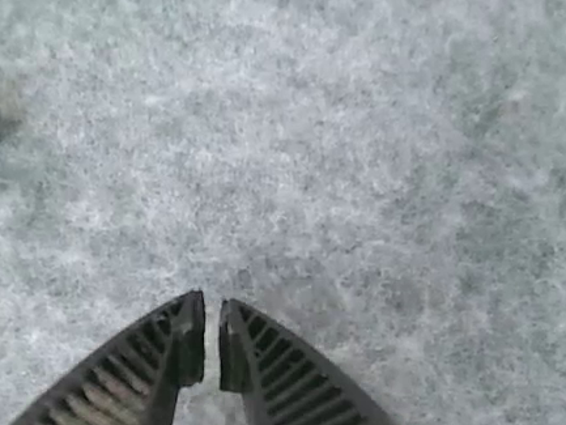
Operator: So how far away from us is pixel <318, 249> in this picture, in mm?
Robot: Roughly 147 millimetres
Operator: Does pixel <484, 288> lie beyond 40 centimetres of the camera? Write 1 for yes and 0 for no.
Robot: 0
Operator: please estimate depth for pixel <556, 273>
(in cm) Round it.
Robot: Roughly 15 centimetres
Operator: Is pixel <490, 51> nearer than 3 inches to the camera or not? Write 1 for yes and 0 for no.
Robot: 0
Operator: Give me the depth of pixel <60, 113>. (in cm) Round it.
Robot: Roughly 15 centimetres
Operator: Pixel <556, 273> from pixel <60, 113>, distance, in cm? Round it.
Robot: Roughly 13 centimetres
